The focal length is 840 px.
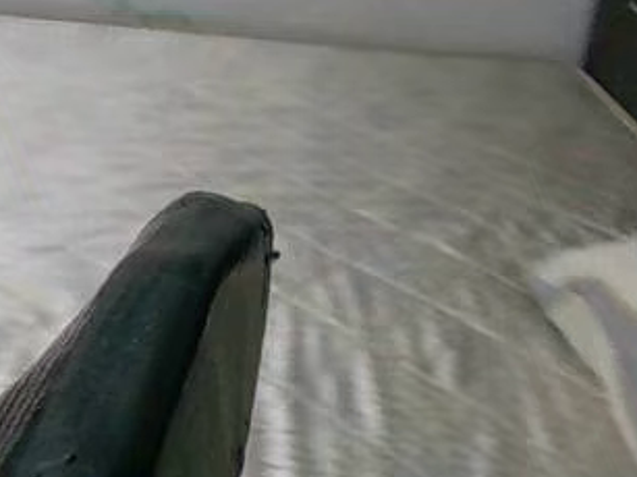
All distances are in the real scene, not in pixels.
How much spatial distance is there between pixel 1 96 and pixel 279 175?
382 millimetres

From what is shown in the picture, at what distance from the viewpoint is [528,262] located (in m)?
0.881

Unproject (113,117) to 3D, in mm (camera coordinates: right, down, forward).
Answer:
(-254, -152, 1068)

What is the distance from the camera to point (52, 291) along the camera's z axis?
2.508 feet

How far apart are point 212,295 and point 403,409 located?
2.038 ft

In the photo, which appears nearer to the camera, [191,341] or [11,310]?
[191,341]

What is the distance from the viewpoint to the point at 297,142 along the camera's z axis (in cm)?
106.5

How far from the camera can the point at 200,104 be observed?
1127 millimetres

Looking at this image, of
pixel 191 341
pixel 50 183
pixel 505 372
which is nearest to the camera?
pixel 191 341

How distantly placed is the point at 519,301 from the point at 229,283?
2.517 feet

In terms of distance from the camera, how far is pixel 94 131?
1.028 metres

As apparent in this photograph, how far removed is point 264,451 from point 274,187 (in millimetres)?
393

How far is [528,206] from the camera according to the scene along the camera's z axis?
0.981 m

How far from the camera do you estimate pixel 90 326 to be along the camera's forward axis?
73 millimetres

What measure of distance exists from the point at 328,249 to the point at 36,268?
0.899 ft

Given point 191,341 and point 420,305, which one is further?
point 420,305

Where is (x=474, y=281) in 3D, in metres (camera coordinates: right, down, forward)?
(0.156, 0.042, 0.842)

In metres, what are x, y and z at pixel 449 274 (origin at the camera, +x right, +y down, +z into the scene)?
(0.132, 0.036, 0.845)

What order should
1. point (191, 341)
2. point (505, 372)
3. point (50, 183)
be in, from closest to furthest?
1. point (191, 341)
2. point (505, 372)
3. point (50, 183)

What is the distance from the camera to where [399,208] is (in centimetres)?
94.7

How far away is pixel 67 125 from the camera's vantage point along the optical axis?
103.7 cm

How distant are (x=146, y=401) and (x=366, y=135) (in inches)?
41.21
